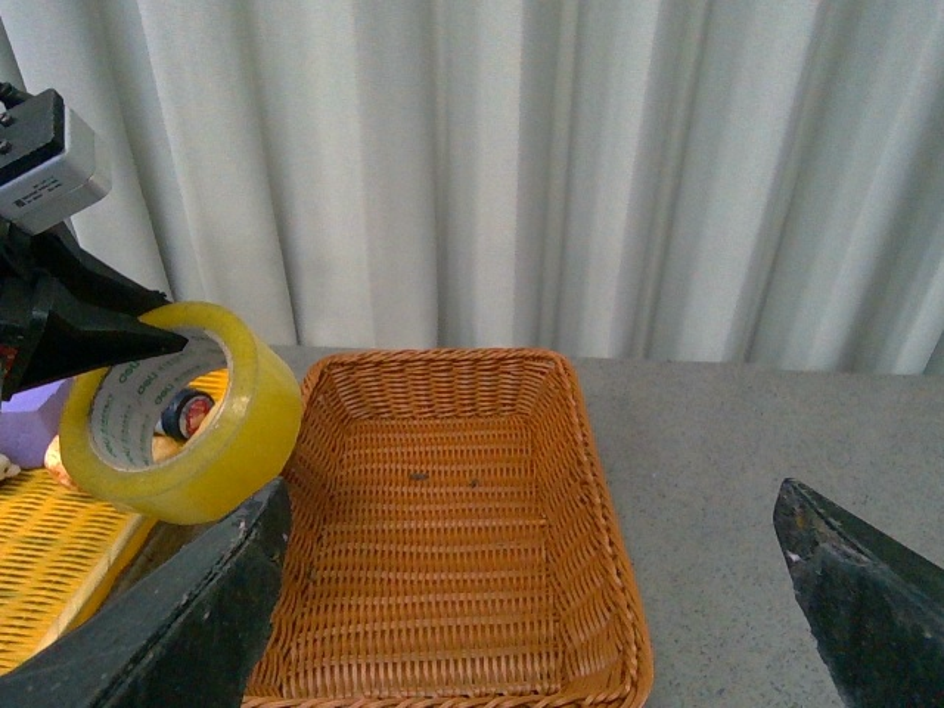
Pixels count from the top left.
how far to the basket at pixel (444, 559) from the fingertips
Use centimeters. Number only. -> 34
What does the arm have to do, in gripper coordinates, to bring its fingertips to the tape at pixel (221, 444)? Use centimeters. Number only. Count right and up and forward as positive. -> (-13, -10, 14)
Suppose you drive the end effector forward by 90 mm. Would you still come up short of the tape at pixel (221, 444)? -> yes
